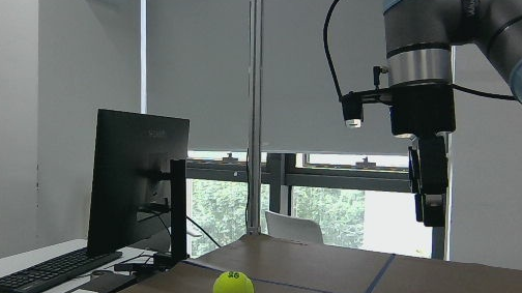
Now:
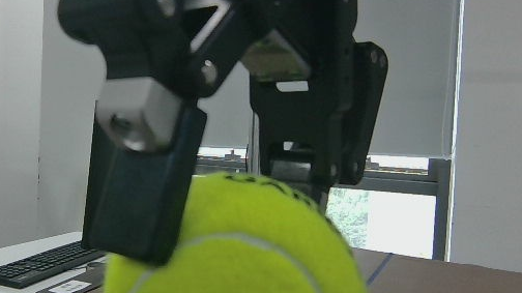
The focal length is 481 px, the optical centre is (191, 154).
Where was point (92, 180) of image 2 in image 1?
[96, 189]
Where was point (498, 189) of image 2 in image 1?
[495, 187]
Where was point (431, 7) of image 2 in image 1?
hidden
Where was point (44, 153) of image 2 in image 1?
[42, 161]
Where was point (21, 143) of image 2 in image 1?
[19, 151]
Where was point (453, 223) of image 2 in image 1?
[451, 221]
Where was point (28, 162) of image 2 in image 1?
[26, 170]
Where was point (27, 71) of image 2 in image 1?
[24, 80]
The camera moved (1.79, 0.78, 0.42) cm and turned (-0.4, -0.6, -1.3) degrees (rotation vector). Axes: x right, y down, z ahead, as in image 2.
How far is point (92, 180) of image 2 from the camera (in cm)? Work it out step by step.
In image 1: (96, 189)
Lens distortion: small
Corrected for the turn = (96, 189) rotated by (0.4, 0.6, 1.3) degrees = (101, 183)
Disparity in x = 101 − 92 = 9 px, too small to triangulate
Depth by eye ≈ 100.7 cm
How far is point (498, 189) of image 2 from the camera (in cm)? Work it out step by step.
In image 1: (495, 187)
Lens distortion: small
Corrected for the turn = (495, 187) rotated by (0.4, 0.6, 1.3) degrees = (501, 191)
Disparity in x = 501 − 498 = 3 px, too small to triangulate
Depth by eye ≈ 213.2 cm
